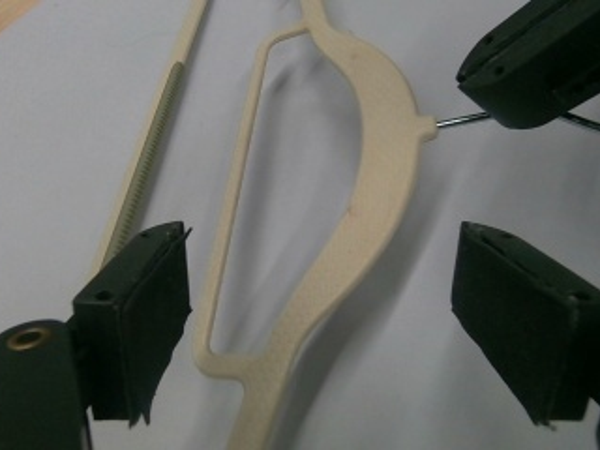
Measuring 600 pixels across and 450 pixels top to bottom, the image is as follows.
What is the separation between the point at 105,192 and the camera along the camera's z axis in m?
0.19

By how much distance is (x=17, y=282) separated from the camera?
16.8cm

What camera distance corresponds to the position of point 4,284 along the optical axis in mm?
168

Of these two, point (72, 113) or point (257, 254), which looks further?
point (72, 113)

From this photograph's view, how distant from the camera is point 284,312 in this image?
0.466 feet

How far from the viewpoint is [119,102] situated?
0.21 meters

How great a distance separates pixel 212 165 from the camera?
0.609 ft

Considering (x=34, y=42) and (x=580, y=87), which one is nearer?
(x=580, y=87)

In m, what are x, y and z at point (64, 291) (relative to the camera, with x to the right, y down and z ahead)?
(-0.097, 0.028, 0.163)

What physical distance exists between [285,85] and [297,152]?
0.04 metres

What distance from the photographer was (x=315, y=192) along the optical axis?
0.17m

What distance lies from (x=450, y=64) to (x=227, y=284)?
0.484 feet

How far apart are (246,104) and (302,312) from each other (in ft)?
0.37

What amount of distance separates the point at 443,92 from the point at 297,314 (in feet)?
0.41

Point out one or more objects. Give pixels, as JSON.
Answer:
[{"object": "cream shoulder", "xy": [368, 188]}]

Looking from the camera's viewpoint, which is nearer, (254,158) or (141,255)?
(141,255)

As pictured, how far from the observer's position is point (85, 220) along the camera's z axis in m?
0.18

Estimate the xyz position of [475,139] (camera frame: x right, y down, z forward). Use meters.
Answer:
(0.074, -0.036, 0.175)
